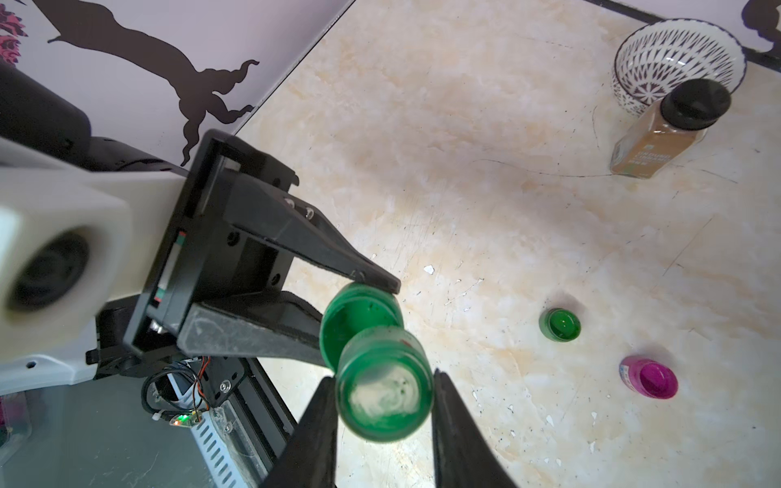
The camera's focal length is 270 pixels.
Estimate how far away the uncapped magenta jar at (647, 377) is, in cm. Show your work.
Physical span: about 3.3 cm
Edges: (641, 394), (655, 361)
Apparent span = sqrt((655 - 641)^2 + (394 - 361)^2) = 36 px
Depth = focal length * physical span / apparent span = 270 * 3.3 / 36 = 24.8 cm
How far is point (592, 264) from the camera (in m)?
0.324
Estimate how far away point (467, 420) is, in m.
0.072
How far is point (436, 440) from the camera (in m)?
0.081
